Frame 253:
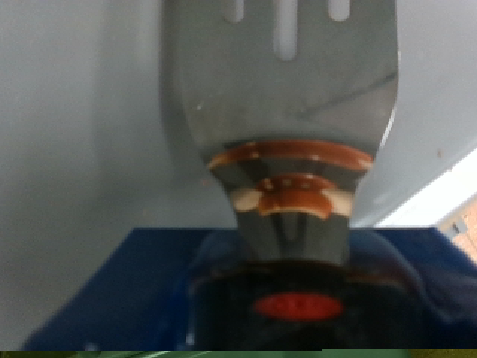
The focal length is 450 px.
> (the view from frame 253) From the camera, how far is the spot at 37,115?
11.2 cm
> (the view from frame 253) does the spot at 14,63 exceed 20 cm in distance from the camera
no
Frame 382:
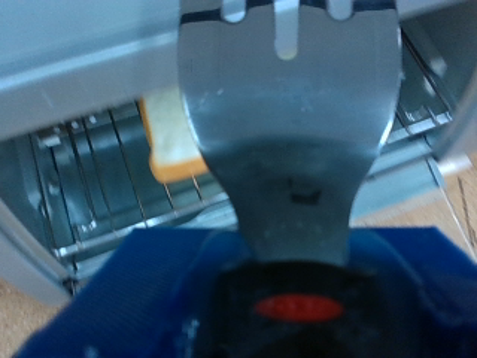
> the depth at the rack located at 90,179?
28.6 cm
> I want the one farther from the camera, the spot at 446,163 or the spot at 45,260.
the spot at 446,163
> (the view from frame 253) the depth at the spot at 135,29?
11.3 cm
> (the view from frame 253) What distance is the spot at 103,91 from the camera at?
11.4 cm
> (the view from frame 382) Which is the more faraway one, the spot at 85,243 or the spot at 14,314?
the spot at 14,314
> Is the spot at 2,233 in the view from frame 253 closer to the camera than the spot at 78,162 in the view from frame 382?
yes
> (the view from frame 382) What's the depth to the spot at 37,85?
18.0 cm
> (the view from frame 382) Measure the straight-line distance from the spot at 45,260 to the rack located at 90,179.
5.5 cm
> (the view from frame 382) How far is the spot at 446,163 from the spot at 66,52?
29.6 cm
